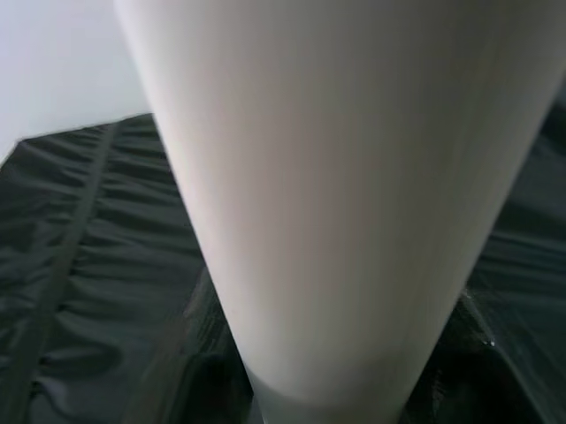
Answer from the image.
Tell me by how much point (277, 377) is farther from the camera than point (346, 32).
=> ~2.6 cm
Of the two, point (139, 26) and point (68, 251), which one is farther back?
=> Point (68, 251)
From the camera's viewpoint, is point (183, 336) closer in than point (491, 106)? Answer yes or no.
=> No
